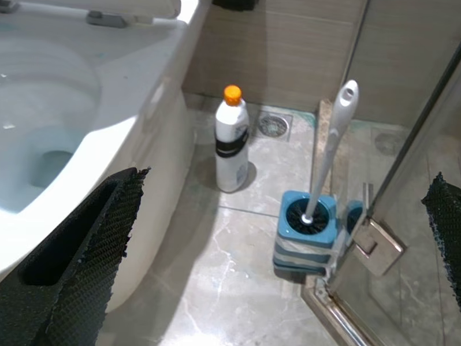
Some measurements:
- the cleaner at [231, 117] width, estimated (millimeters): 69
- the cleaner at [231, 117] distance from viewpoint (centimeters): 70.7
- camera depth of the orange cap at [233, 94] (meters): 0.684
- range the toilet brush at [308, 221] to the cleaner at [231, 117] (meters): 0.244
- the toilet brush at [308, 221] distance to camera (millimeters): 644
